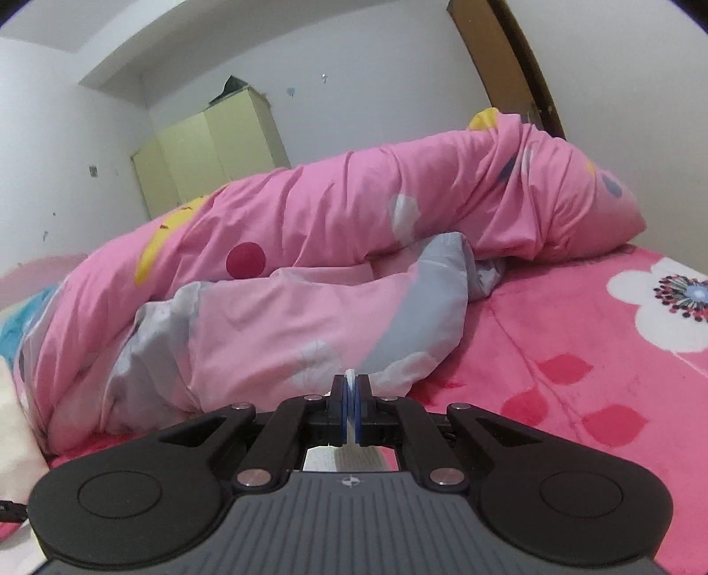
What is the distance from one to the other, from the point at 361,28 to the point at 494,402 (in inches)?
108.34

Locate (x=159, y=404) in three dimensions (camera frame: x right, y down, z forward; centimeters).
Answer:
(-26.0, 13.6, 37.6)

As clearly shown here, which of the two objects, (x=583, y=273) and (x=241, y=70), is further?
(x=241, y=70)

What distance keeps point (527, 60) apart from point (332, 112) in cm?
145.0

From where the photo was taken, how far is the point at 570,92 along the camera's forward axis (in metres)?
1.092

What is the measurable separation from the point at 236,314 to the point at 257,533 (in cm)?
30.9

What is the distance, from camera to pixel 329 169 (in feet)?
1.380

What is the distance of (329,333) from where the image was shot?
305 mm

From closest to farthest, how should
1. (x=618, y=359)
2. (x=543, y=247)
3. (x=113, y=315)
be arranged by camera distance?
(x=618, y=359)
(x=113, y=315)
(x=543, y=247)

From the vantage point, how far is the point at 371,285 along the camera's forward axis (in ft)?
1.205

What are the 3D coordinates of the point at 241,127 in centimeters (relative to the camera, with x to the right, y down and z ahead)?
(-71.7, -114.5, 184.7)

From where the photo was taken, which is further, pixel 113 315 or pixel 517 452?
pixel 113 315

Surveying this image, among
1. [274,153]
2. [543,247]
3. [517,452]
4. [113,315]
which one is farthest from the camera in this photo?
[274,153]

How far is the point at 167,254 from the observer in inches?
14.40

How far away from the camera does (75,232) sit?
4.432 feet

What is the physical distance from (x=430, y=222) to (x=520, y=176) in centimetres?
17.1

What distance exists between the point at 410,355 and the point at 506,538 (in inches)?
10.17

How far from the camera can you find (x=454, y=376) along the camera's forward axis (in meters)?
0.313

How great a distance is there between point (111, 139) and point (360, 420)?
2677mm

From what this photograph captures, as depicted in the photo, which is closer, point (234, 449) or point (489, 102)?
point (234, 449)

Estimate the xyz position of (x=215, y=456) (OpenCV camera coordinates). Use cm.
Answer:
(-3.0, 3.4, 6.2)

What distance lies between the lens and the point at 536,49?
3.751ft

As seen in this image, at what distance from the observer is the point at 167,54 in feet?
6.342
